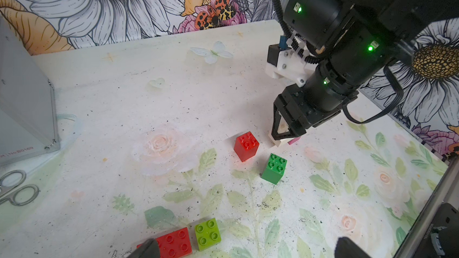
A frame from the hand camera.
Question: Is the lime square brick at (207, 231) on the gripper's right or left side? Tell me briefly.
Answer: left

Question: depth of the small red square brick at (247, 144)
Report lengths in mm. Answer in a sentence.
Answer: It's roughly 323 mm from the lens.

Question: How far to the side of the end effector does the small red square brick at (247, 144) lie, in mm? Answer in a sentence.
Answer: That's 4 mm left.

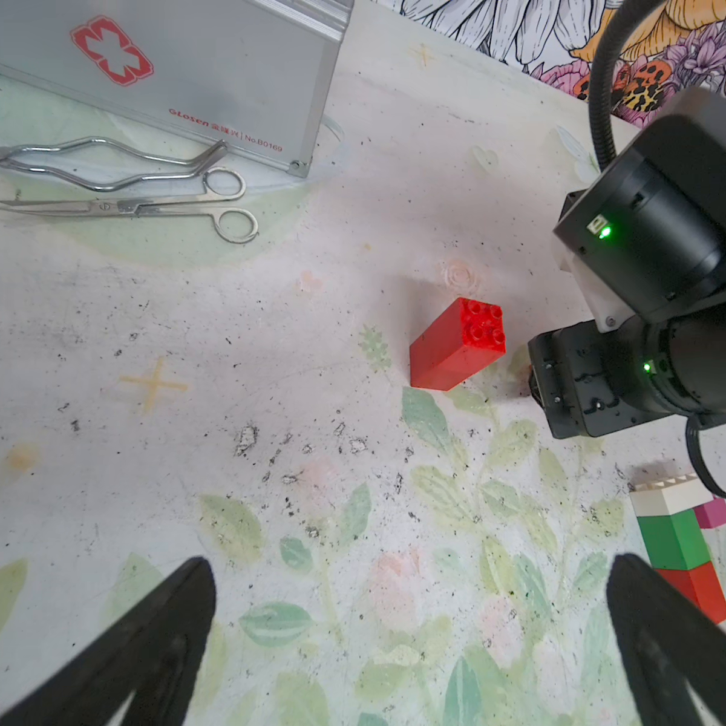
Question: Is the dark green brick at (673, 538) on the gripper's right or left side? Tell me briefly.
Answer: right

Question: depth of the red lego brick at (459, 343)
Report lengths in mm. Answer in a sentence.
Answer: It's roughly 246 mm from the lens.

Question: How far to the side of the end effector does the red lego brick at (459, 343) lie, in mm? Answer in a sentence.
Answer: That's 26 mm right.

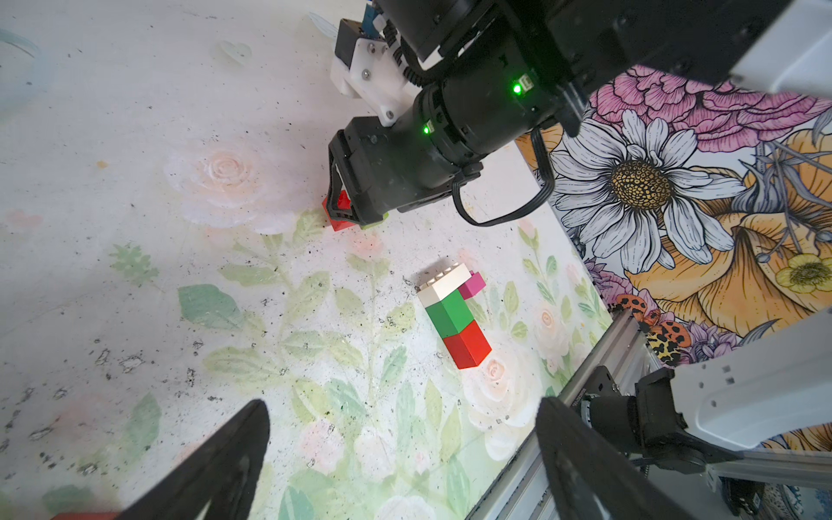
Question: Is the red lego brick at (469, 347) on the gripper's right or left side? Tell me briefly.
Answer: right

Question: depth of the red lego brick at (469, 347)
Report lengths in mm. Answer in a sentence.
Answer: It's roughly 321 mm from the lens.

